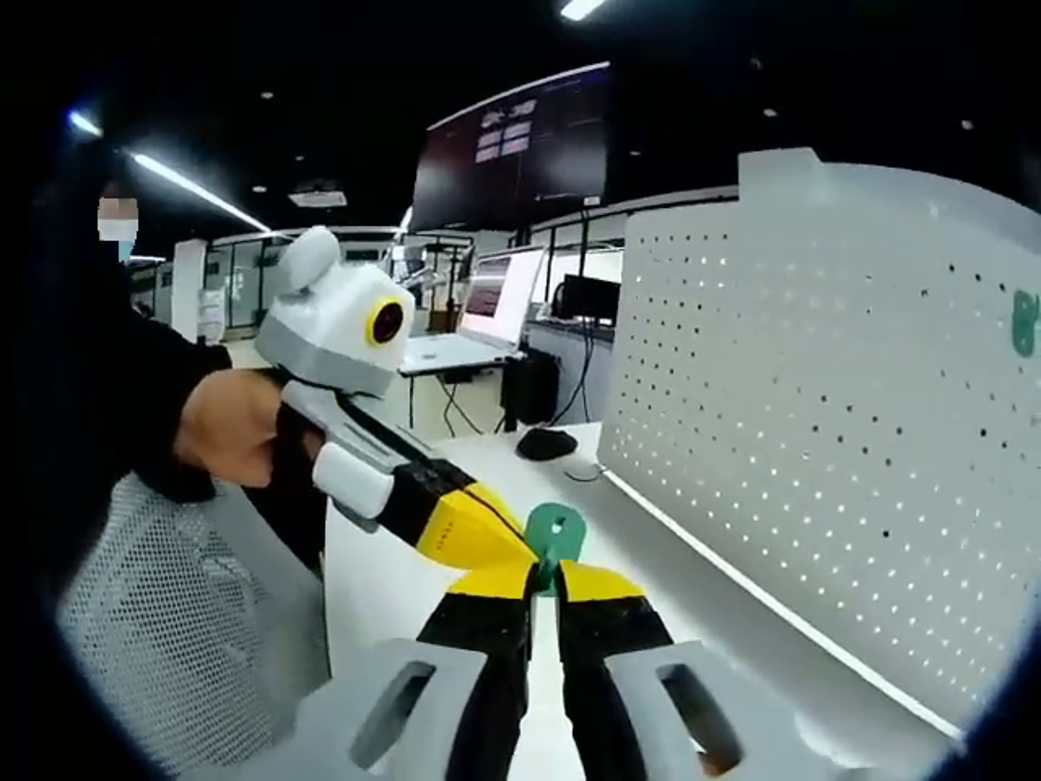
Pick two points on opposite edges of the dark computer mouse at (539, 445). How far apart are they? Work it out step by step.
Actual size ~ 9.7 cm
Edges: (518, 445), (576, 445)
Size in pixels = 576 - 518 = 58 px
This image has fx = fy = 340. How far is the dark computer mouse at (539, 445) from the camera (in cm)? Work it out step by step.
Distance from the camera = focal length * actual size / size in pixels = 340 * 9.7 / 58 = 56.9 cm
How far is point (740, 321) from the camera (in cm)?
28.1
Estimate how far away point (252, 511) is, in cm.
18.8
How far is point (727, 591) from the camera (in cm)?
26.6
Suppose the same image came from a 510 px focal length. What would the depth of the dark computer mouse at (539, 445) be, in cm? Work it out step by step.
Distance from the camera = focal length * actual size / size in pixels = 510 * 9.7 / 58 = 85.3 cm
